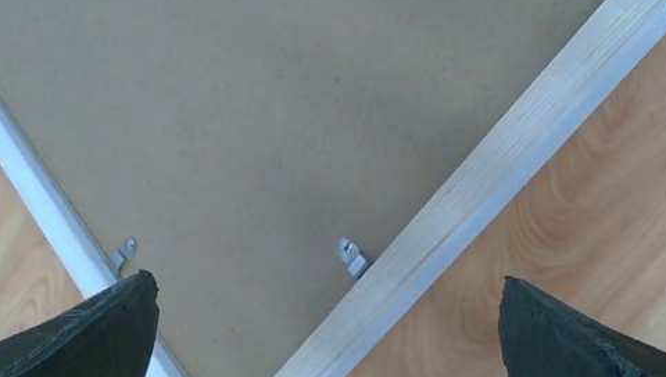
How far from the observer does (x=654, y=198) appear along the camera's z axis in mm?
231

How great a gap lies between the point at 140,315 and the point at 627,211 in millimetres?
190

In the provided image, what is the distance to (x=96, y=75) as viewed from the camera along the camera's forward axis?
1.086 feet

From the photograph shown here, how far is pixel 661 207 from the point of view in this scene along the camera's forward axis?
9.06 inches

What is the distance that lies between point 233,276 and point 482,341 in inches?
4.37

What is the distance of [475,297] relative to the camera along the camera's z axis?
25.7 cm

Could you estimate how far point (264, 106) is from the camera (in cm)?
28.3

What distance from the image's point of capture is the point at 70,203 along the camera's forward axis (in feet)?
1.119

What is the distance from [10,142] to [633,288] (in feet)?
1.100

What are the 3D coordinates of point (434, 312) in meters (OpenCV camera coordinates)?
(0.045, 0.055, 0.264)

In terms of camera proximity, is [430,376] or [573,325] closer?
[573,325]

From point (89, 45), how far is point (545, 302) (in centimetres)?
29.4

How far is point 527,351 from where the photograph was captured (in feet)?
0.411

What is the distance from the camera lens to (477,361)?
256mm

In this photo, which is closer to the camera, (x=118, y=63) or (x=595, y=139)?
(x=595, y=139)

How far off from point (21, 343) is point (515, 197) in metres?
0.202

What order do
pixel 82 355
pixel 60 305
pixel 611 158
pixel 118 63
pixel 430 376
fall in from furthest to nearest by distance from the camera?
pixel 60 305
pixel 118 63
pixel 430 376
pixel 611 158
pixel 82 355

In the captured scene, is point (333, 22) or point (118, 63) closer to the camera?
point (333, 22)

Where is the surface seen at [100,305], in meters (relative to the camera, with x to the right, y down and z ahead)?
(-0.045, 0.023, 0.115)

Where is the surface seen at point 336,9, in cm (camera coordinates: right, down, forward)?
(0.1, -7.8, 26.6)

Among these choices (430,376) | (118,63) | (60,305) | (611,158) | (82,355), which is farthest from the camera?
(60,305)

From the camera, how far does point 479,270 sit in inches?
10.10

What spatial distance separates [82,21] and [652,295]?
313 millimetres
